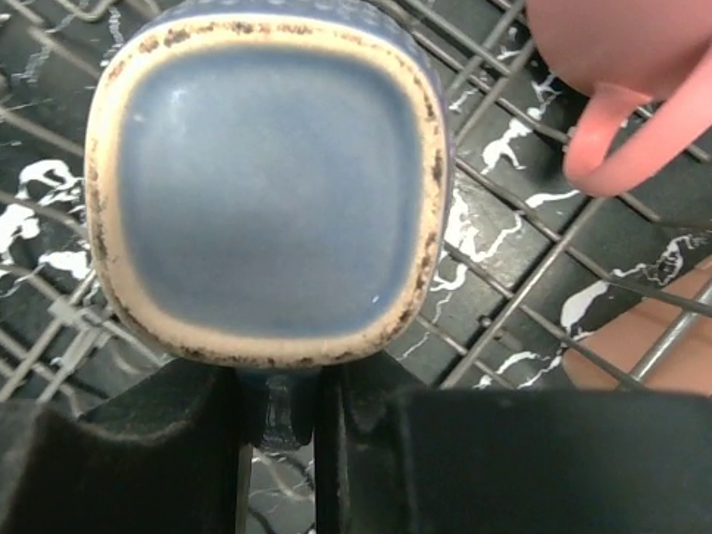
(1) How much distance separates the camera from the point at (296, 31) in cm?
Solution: 6.2 centimeters
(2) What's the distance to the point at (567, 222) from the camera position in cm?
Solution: 23.2 centimeters
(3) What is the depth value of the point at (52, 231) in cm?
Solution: 23.5 centimeters
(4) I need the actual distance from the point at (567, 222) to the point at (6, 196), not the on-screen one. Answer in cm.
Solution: 23.1 centimeters
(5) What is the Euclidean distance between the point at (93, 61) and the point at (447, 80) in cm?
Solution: 14.4 centimeters
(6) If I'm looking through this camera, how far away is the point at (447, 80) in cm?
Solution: 22.5 centimeters
